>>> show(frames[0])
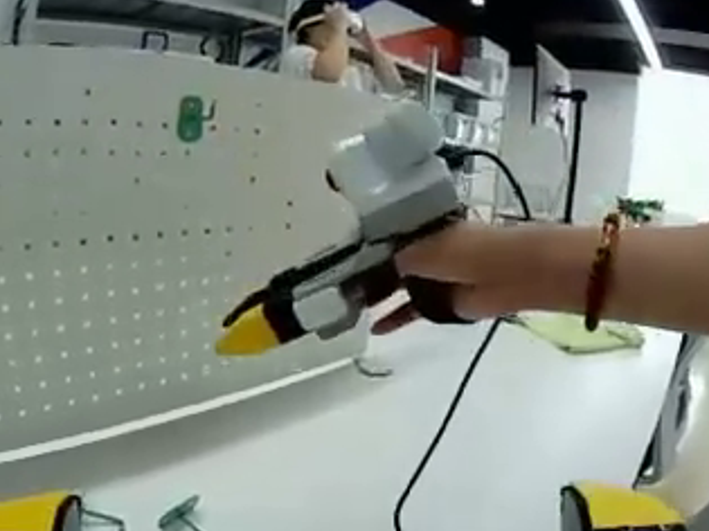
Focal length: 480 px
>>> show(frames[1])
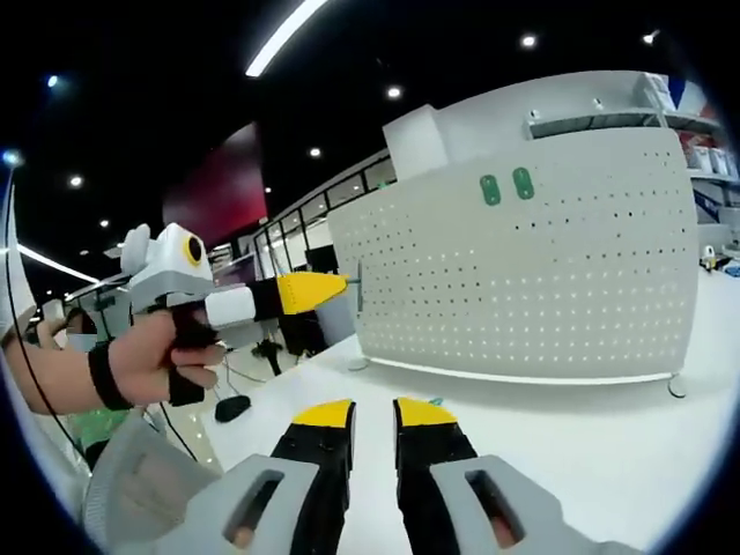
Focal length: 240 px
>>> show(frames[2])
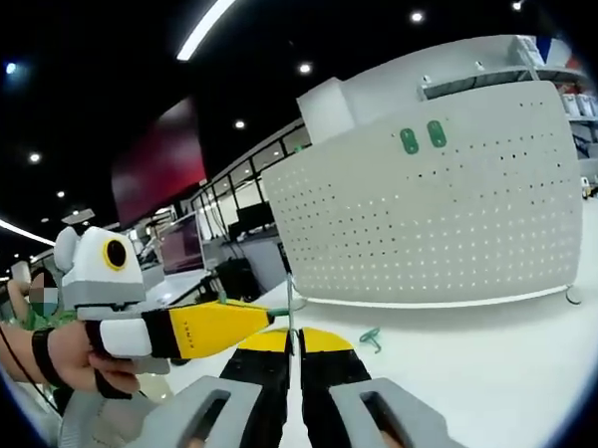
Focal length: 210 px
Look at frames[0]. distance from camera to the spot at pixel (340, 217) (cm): 59
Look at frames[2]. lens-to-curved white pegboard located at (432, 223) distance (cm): 31
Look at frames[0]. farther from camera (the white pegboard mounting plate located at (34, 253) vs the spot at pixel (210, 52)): spot at pixel (210, 52)
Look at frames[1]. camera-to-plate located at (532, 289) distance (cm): 30
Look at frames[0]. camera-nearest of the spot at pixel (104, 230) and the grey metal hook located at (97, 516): grey metal hook located at (97, 516)
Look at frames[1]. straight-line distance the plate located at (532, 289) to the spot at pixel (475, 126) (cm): 279
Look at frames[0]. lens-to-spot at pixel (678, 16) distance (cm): 336
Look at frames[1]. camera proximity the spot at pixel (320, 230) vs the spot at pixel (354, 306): spot at pixel (354, 306)
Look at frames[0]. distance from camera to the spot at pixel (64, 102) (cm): 32
